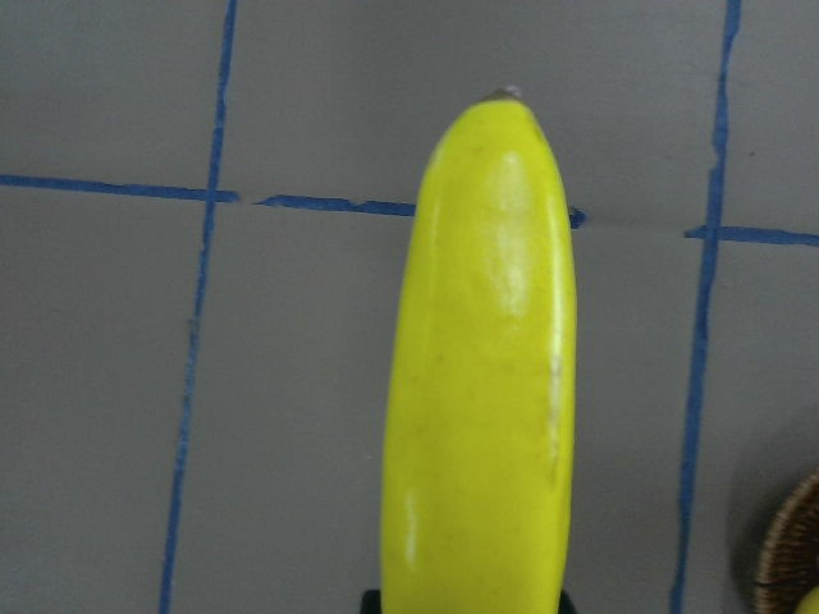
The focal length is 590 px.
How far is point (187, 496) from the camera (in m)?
0.501
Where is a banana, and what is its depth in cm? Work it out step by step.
Location: (479, 440)
Edge pixels: (394, 349), (573, 356)
Size in the image = √((573 - 394)² + (356 - 349)²) = 179 px
Physical size ≈ 4.0 cm
Distance = focal length × physical size / size in the image = 590 × 4.0 / 179 = 13.2 cm
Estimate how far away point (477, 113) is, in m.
0.147
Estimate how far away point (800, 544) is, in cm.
37.5
